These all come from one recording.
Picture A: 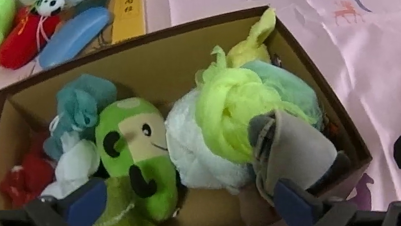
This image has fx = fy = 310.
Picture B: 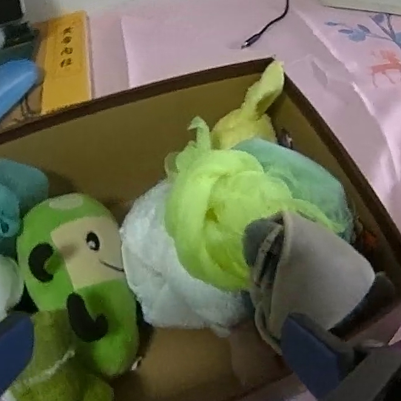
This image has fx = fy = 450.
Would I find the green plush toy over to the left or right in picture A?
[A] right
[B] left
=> B
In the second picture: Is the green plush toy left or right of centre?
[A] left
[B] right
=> A
